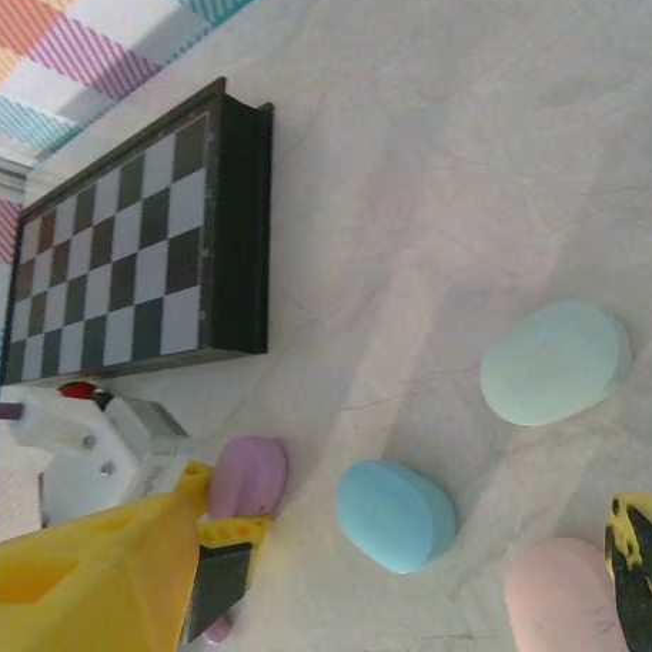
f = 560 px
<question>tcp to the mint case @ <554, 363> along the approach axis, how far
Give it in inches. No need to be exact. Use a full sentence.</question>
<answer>Counting only the direction the gripper points, the mint case @ <554, 363> is ahead of the jaw tips by 5 inches.</answer>
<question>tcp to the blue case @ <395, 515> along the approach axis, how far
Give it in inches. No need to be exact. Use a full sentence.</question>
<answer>Counting only the direction the gripper points, the blue case @ <395, 515> is ahead of the jaw tips by 5 inches.</answer>
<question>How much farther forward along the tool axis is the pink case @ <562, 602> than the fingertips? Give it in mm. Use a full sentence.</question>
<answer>The approach depth from the fingertips to the pink case @ <562, 602> is about 65 millimeters.</answer>
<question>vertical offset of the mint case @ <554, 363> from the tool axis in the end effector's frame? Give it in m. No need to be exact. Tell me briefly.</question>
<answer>Move 0.04 meters down.</answer>
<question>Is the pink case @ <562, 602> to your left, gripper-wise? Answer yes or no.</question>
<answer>no</answer>
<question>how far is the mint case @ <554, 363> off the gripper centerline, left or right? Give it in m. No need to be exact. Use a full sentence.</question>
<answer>The arm's lateral step to align the jaws with the mint case @ <554, 363> is 0.06 meters to the right.</answer>
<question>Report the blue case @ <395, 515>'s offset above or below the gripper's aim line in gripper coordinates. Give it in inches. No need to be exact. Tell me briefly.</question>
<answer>Move 5 inches down.</answer>
